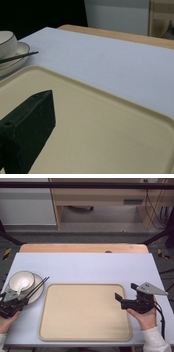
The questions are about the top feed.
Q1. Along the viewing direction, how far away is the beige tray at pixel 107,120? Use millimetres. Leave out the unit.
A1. 248

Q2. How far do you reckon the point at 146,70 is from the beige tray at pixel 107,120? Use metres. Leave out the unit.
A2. 0.153

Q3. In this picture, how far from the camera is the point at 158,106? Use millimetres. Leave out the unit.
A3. 249

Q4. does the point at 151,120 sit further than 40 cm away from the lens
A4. No.

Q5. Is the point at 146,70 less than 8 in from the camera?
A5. No.

